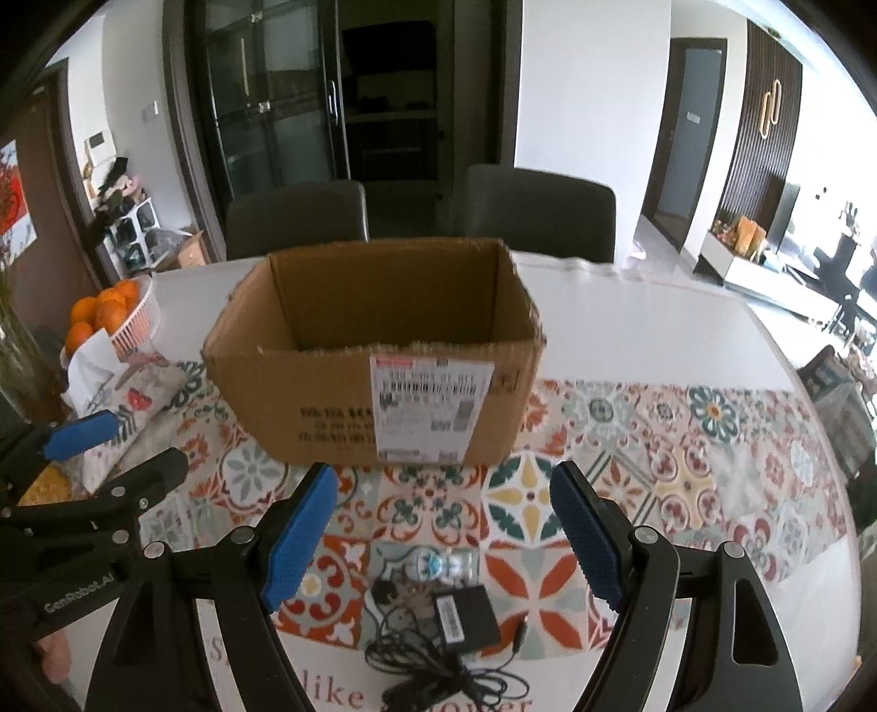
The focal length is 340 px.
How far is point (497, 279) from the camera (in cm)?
31.4
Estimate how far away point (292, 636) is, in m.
0.198
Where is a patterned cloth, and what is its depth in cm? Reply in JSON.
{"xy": [685, 438], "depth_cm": 32.0}
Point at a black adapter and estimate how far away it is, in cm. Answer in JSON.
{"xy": [465, 618], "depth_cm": 19.2}
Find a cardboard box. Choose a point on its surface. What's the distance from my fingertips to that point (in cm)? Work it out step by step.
Where the fingertips would meet: at (446, 470), depth: about 12.9 cm
Cardboard box: at (379, 351), depth: about 19.3 cm
Ahead = object depth - fingertip depth = 19.3 - 12.9 = 6.4 cm
Right of the fingertips: about -3.8 cm
Down from the fingertips: about -5.1 cm
Total distance = sqrt(ahead^2 + right^2 + down^2) = sqrt(6.4^2 + (-3.8)^2 + (-5.1)^2) = 9.0 cm
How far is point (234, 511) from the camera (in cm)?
27.0
